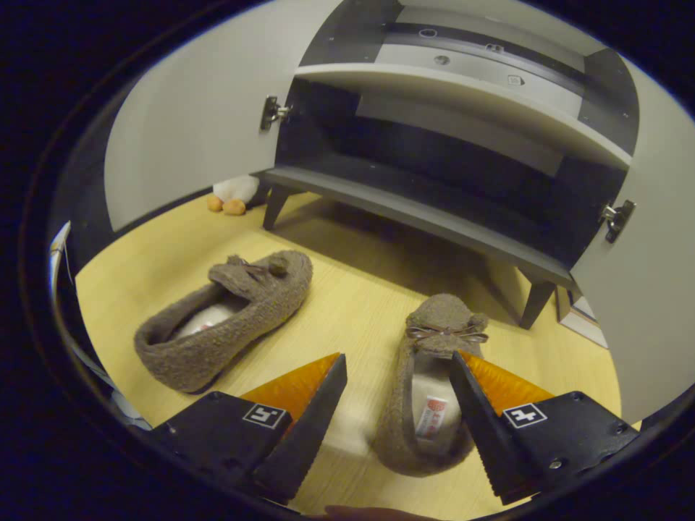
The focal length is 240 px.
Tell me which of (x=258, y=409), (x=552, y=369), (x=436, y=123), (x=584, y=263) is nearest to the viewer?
(x=258, y=409)

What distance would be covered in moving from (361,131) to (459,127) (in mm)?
218

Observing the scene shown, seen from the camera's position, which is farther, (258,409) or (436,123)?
(436,123)

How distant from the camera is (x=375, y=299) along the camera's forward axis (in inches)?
11.59

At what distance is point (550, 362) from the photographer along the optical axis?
214 millimetres

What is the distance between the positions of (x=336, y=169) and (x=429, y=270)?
24.5 centimetres

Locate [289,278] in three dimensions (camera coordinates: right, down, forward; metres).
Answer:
(-0.060, 0.021, 0.235)

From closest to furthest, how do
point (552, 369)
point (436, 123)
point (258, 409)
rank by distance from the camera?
1. point (258, 409)
2. point (552, 369)
3. point (436, 123)

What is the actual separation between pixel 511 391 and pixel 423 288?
0.26m

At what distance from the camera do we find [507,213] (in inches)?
13.53

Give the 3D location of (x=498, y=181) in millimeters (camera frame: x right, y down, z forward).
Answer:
(312, -198, 392)

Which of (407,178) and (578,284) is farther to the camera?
(407,178)

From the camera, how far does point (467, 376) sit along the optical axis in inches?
3.80

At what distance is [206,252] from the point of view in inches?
12.85

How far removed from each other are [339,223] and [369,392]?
0.34 m

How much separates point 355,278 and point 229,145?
27.0 centimetres

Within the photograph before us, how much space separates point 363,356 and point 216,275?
0.17 meters

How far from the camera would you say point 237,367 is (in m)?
0.19

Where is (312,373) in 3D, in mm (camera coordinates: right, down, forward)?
(-23, 72, 117)

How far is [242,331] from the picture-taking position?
0.589 feet

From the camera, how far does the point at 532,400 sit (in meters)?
0.06

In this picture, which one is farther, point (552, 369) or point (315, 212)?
point (315, 212)

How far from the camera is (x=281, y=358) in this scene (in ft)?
0.68
